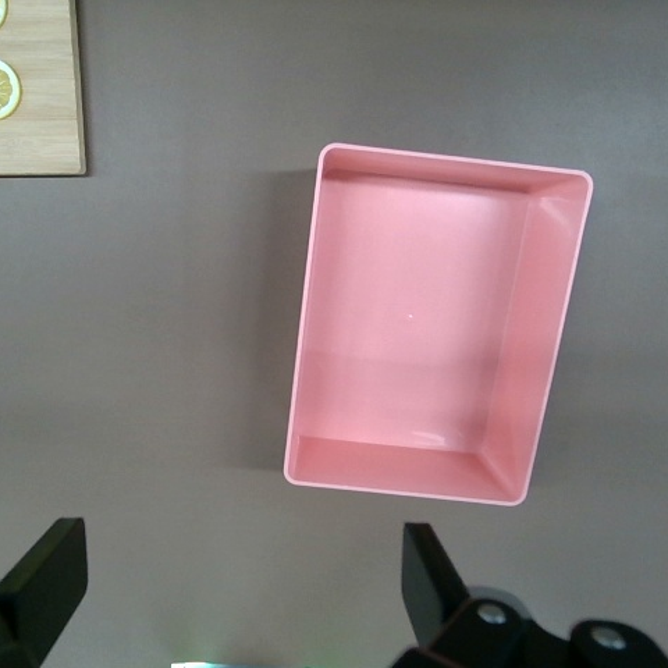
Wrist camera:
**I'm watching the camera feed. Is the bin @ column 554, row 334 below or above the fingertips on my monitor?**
Above.

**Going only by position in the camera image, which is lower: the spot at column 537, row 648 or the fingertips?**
The spot at column 537, row 648.

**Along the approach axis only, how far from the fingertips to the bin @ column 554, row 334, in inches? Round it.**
13 in.

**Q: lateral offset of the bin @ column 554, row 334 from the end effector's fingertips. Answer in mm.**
Right 267 mm.

